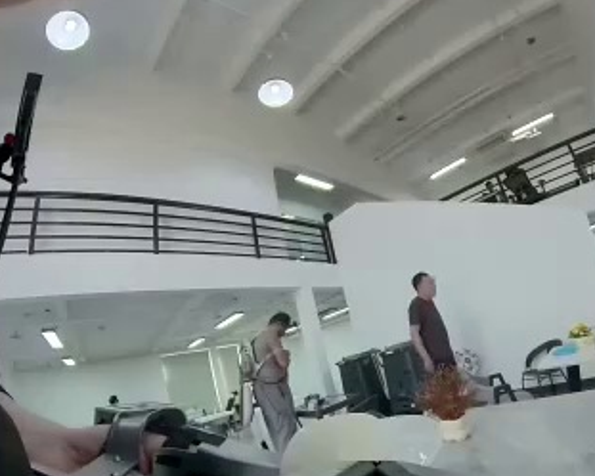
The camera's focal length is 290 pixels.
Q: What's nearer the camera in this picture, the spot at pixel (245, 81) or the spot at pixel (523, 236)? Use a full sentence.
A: For the spot at pixel (245, 81) versus the spot at pixel (523, 236), closer to the camera is the spot at pixel (523, 236).
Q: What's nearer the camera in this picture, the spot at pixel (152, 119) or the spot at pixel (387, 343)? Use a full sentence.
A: For the spot at pixel (152, 119) versus the spot at pixel (387, 343), closer to the camera is the spot at pixel (387, 343).
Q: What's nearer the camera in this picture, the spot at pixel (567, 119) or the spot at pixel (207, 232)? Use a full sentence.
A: For the spot at pixel (567, 119) versus the spot at pixel (207, 232), closer to the camera is the spot at pixel (207, 232).
